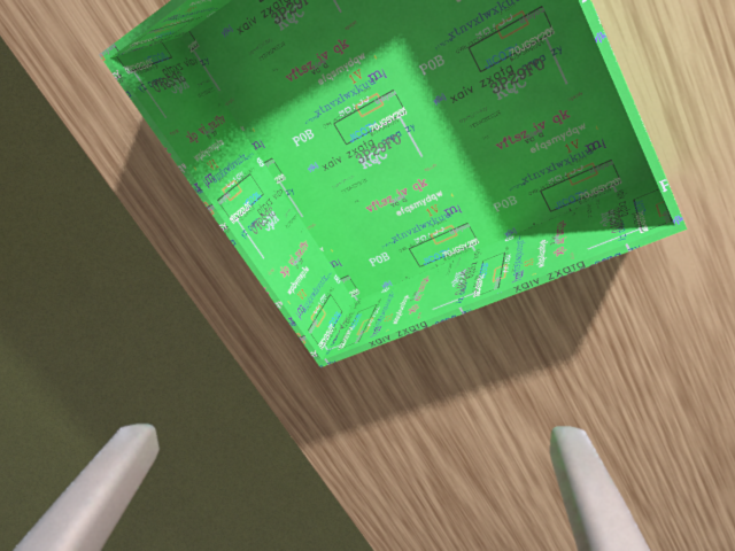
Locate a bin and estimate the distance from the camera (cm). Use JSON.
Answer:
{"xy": [400, 150], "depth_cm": 42.6}

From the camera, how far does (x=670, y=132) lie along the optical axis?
0.38m

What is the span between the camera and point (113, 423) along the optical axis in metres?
1.74

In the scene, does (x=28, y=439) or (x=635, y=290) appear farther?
(x=28, y=439)

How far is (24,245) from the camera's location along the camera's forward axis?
1.52 m

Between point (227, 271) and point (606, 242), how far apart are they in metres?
0.30

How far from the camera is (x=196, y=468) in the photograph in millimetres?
1746

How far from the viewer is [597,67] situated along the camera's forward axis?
0.37 metres

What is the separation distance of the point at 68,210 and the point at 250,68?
115.9 cm

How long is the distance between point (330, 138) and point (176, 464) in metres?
1.53

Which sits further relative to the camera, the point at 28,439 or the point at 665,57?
the point at 28,439

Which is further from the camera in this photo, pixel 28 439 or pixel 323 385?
pixel 28 439

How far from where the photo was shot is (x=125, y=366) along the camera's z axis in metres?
1.63

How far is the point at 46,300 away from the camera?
1585mm

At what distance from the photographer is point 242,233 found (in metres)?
0.41

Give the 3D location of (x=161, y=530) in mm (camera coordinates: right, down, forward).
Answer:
(-603, 750, 1923)

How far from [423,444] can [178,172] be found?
29.8 cm

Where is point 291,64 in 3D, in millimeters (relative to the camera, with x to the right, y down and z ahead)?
(-49, -136, 418)
